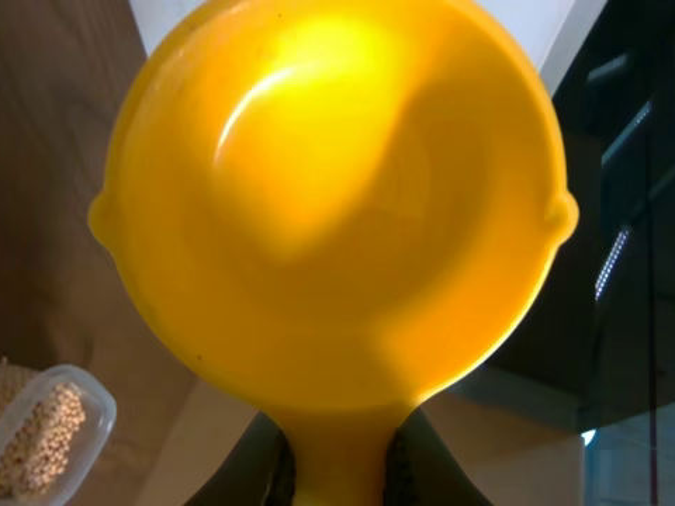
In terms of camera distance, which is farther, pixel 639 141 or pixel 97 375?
pixel 639 141

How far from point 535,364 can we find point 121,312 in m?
0.830

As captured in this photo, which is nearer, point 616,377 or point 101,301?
point 101,301

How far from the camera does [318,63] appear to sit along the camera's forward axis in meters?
0.086

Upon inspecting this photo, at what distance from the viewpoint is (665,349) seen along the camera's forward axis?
2.496m

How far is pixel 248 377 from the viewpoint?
77 mm

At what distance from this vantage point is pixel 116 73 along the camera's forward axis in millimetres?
424

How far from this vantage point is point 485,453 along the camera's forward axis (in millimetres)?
898

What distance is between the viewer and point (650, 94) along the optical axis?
8.614 ft

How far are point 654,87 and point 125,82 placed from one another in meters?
3.092

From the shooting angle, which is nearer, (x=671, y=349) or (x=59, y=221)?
(x=59, y=221)

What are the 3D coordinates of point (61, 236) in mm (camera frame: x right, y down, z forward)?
(-259, -15, 429)

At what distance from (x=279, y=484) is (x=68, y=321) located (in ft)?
1.635

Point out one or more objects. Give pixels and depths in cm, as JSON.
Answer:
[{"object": "empty scoop", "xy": [335, 197], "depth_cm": 9.1}]

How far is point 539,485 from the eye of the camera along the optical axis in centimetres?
89.1

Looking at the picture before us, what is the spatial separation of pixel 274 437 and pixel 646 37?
3.439 meters

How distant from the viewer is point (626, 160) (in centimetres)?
276.3

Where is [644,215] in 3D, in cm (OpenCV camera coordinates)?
(181.2, -22.0, 264.4)
